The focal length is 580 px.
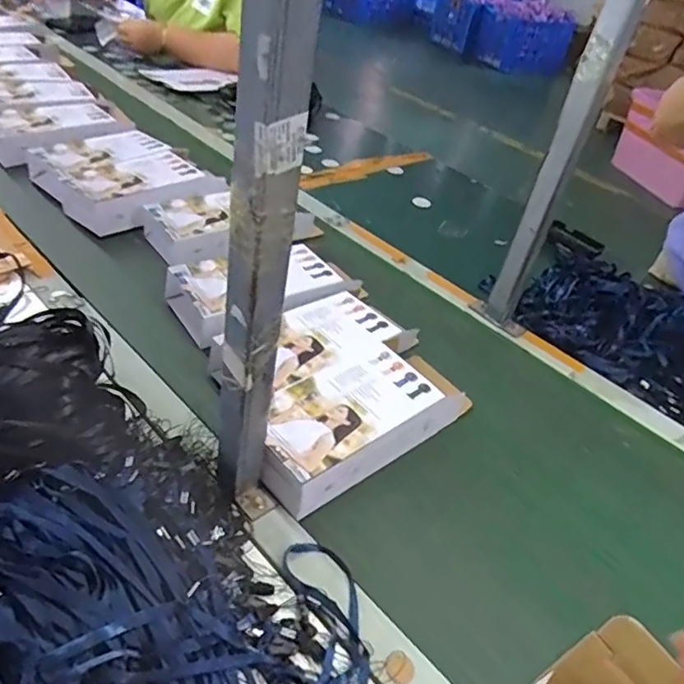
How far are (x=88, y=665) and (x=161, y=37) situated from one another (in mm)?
1433

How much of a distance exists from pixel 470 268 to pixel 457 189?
6.19 inches

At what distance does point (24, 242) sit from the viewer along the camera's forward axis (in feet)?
2.482

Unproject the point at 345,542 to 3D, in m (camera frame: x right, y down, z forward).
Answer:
(0.005, 0.245, 0.707)

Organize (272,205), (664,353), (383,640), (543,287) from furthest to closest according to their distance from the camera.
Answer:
(543,287) > (664,353) > (383,640) > (272,205)

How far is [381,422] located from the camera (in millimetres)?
542

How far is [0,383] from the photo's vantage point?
485 mm

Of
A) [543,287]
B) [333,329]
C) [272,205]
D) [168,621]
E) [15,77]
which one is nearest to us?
[272,205]

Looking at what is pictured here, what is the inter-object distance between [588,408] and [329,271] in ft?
1.165

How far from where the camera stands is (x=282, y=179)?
1.106ft

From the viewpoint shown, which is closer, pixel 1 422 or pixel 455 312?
pixel 1 422

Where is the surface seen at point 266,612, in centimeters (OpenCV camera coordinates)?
(-5.6, 20.3, 43.2)

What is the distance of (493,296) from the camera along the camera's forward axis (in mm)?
762

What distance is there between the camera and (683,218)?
0.951 metres

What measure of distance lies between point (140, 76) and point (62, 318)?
978 millimetres

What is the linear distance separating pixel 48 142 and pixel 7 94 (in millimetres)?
200

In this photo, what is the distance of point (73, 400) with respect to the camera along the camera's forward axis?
49.2 centimetres

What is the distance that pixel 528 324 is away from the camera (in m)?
0.814

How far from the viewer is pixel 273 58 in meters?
0.293

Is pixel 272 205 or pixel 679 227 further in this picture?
pixel 679 227

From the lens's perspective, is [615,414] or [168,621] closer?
[168,621]

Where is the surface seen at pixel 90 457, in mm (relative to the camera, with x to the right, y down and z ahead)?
(-202, 93, 466)

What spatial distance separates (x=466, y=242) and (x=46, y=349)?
820 millimetres
